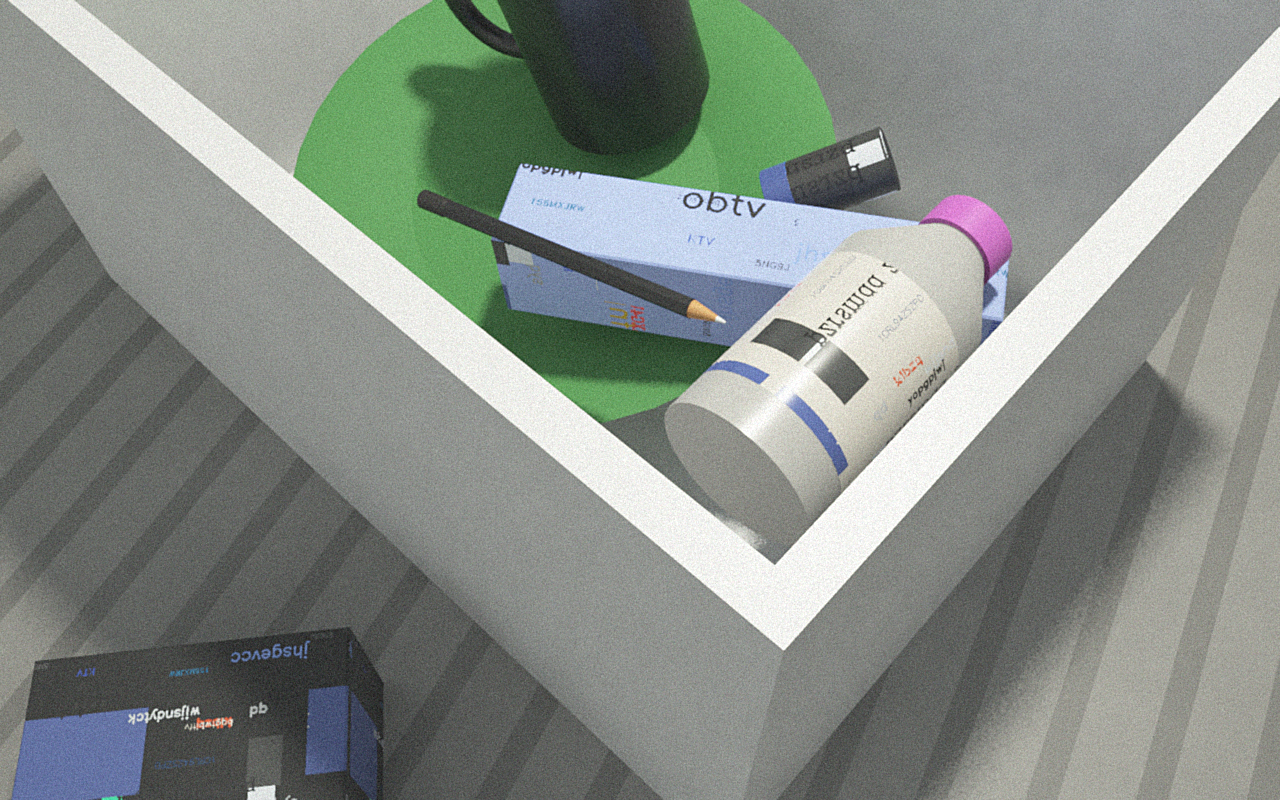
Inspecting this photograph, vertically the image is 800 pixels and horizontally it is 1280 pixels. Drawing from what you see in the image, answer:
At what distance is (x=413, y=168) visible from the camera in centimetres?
51.8

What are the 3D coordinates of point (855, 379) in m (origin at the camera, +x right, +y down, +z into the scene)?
(0.062, -0.006, 0.334)

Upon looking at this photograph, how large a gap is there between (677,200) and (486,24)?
14.3 cm

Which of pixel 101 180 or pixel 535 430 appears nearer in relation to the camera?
pixel 535 430

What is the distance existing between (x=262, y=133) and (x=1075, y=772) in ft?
1.527

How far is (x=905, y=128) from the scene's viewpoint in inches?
21.03

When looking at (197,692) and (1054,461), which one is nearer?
(197,692)

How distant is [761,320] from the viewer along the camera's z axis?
14.07 inches

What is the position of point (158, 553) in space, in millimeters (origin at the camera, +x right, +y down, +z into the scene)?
(-205, 65, 493)

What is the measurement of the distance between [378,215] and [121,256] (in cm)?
11.5

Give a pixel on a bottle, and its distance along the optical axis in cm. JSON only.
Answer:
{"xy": [838, 368], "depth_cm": 33.4}

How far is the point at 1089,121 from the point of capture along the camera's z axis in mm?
459

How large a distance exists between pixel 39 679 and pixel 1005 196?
431 mm

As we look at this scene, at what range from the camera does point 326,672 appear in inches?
15.74

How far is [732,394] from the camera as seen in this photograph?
330 mm

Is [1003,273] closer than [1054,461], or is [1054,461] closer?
[1003,273]

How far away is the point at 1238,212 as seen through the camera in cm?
44.6

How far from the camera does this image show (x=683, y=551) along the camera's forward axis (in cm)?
25.1
